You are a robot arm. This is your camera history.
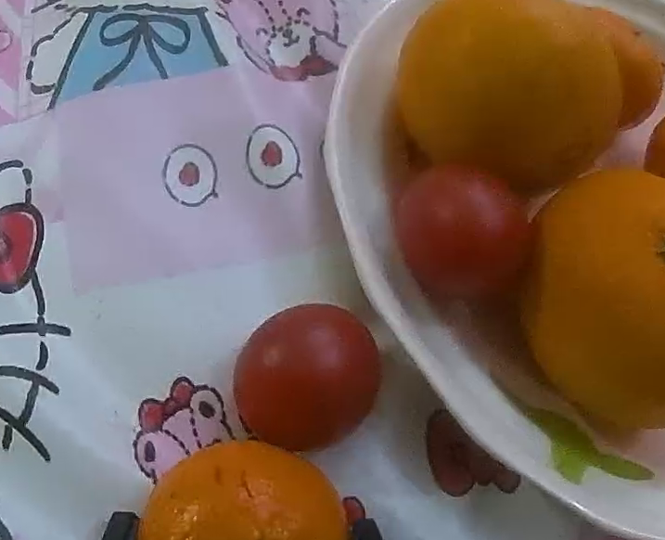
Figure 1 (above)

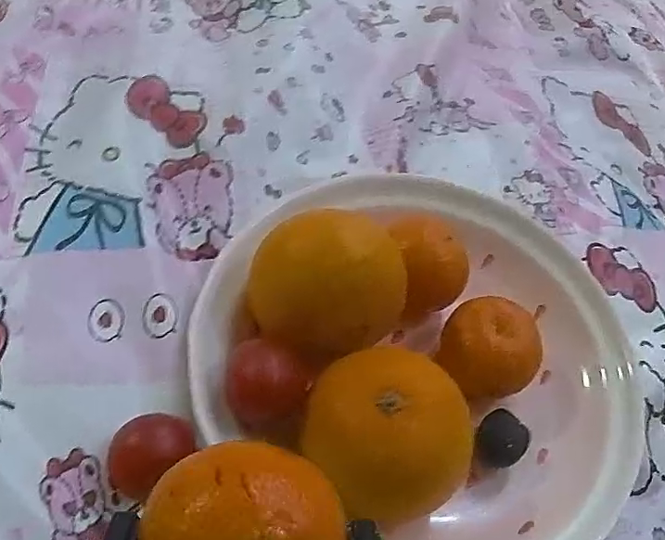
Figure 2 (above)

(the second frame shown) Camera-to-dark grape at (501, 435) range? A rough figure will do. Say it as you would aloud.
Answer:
Twenty-two centimetres.
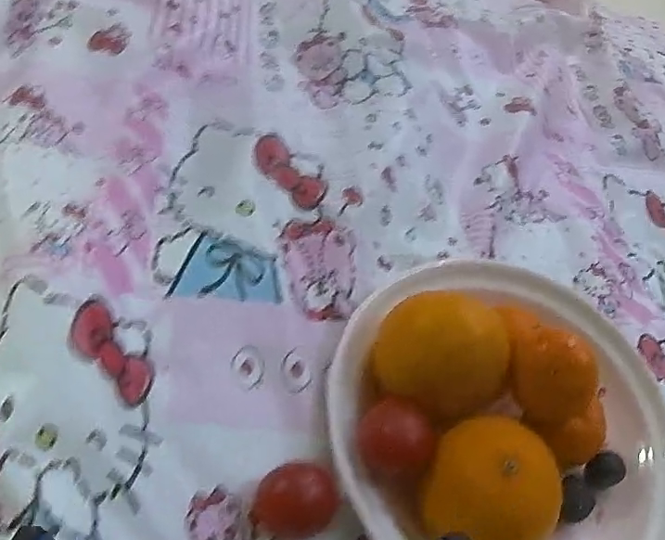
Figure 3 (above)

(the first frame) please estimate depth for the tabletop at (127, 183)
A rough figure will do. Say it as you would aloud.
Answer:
Fourteen centimetres.
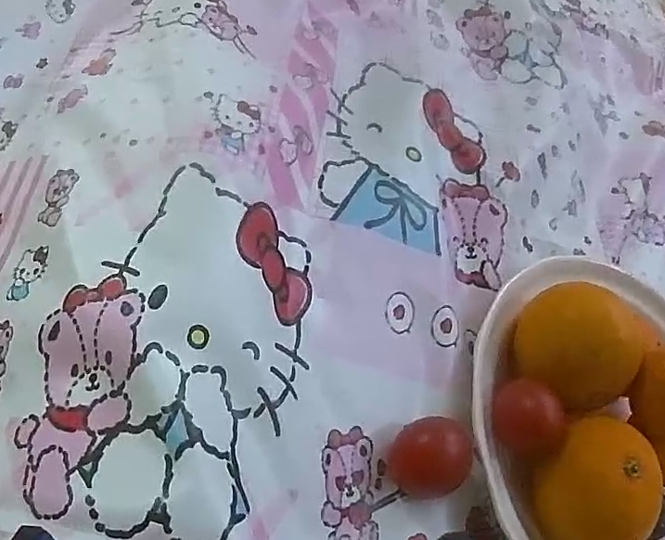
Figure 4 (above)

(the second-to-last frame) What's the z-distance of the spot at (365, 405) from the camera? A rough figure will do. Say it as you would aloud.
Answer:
Twenty-five centimetres.
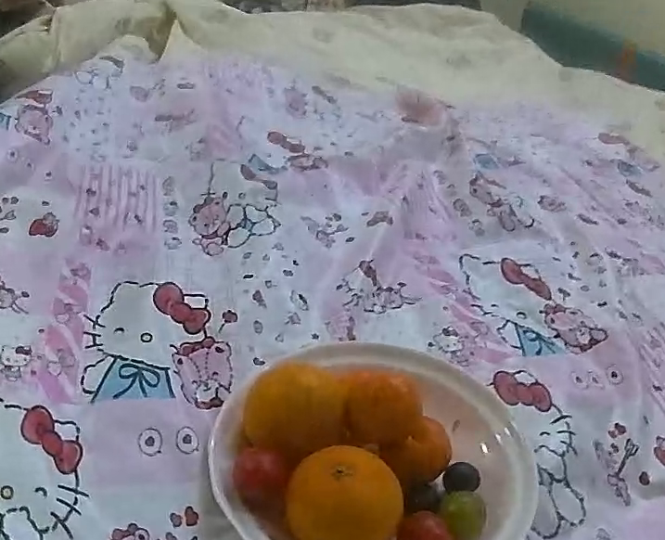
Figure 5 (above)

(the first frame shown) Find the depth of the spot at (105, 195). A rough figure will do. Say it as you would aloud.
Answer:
Fourteen centimetres.
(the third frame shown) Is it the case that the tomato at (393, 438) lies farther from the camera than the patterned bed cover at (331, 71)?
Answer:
No.
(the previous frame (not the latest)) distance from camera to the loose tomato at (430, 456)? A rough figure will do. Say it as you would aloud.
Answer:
Twenty centimetres.
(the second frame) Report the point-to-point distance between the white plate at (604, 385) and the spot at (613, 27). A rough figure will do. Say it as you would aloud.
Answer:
Forty centimetres.
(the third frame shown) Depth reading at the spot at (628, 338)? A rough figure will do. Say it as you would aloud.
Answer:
Thirty-three centimetres.
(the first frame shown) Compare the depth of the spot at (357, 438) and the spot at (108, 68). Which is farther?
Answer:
The spot at (108, 68).
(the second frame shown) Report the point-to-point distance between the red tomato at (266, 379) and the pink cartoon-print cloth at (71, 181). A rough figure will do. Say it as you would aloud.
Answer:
Fourteen centimetres.
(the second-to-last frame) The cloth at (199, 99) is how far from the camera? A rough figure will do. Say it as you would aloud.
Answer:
Twenty-four centimetres.
